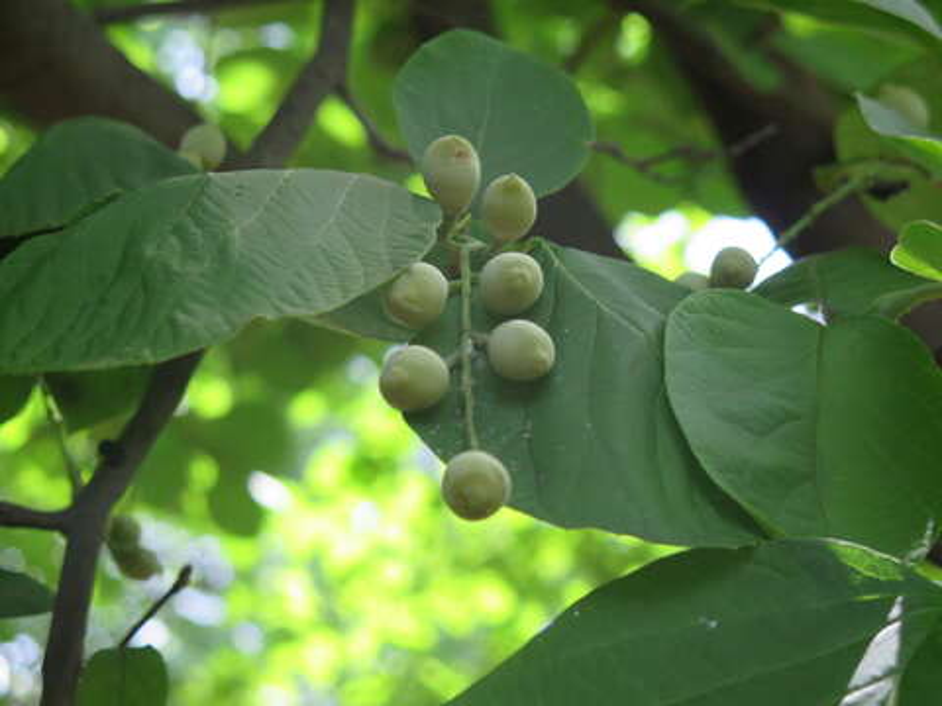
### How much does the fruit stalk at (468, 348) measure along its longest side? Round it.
~4 cm.

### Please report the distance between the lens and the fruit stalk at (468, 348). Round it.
~37 cm.

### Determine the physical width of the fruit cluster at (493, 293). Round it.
~3 cm.

